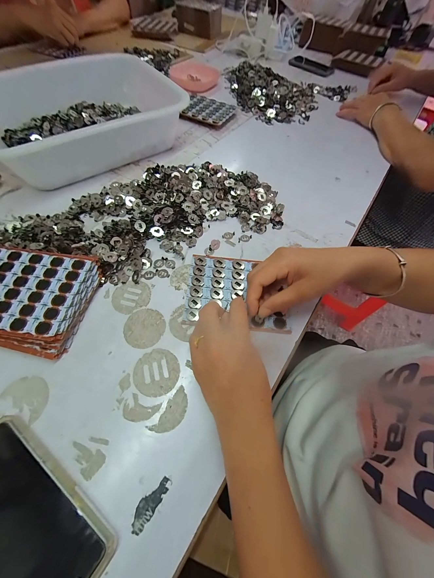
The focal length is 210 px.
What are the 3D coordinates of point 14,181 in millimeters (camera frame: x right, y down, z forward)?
(-394, -209, 407)

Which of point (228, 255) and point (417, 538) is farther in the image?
point (228, 255)

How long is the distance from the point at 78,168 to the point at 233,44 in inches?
35.41

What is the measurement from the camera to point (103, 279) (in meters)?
0.315

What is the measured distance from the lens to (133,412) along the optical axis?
23.5cm

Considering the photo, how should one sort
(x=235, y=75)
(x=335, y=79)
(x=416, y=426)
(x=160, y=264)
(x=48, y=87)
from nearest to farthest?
(x=416, y=426)
(x=160, y=264)
(x=48, y=87)
(x=235, y=75)
(x=335, y=79)

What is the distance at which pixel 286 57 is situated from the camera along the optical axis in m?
0.837

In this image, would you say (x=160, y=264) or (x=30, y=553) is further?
(x=160, y=264)

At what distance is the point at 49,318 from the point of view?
0.252 meters

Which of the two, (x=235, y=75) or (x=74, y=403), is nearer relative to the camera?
(x=74, y=403)

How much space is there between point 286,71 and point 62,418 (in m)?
1.195

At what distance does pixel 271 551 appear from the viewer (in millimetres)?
158

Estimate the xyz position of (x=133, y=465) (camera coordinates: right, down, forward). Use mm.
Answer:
(-85, 179, 212)

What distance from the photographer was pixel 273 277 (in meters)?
0.243

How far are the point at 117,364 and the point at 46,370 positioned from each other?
83mm

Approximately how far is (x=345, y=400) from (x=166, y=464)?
0.751ft

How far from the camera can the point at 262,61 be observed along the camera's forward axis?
2.636ft

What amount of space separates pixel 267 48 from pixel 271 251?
3.295 feet

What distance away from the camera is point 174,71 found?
26.03 inches

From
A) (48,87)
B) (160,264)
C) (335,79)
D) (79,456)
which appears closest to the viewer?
(79,456)

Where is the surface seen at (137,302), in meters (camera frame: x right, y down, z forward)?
(-0.114, 0.020, 0.300)

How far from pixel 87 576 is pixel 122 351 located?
18.3 centimetres

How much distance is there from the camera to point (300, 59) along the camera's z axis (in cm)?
82.6
